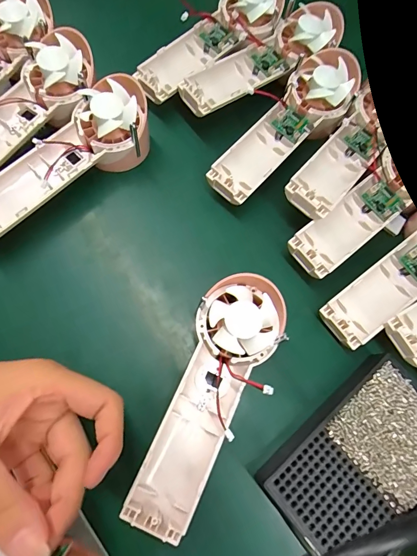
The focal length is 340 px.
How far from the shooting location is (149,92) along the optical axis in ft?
1.038

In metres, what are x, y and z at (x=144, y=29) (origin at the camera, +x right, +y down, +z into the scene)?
(-0.101, -0.392, 0.536)

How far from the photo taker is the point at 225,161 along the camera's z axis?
11.79 inches

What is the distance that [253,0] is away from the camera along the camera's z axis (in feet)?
1.099

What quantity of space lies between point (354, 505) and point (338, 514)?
0.013 meters

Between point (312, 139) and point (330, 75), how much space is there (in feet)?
0.181

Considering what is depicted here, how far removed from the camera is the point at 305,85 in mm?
324

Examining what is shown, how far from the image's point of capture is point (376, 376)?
0.835 feet

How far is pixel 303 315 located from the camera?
0.950 ft

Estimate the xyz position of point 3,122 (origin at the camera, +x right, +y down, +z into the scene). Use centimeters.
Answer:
(-17.6, -13.3, 29.0)

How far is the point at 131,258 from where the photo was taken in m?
0.291

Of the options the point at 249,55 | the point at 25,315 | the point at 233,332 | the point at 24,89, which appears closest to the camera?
the point at 233,332

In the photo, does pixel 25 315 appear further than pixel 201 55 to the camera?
No

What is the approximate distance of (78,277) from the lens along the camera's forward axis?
0.281 m

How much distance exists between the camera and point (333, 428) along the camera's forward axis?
0.249 meters

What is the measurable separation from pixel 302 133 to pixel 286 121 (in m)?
0.019

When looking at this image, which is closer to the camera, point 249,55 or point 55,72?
point 55,72

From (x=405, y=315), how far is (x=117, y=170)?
0.274m

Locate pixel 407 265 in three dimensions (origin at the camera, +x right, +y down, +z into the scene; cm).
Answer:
(16.5, -1.1, 28.2)

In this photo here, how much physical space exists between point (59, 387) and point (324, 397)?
19.5 centimetres

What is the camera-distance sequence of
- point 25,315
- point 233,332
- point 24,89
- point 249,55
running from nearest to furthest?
point 233,332 < point 25,315 < point 24,89 < point 249,55

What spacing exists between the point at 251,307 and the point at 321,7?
1.035ft
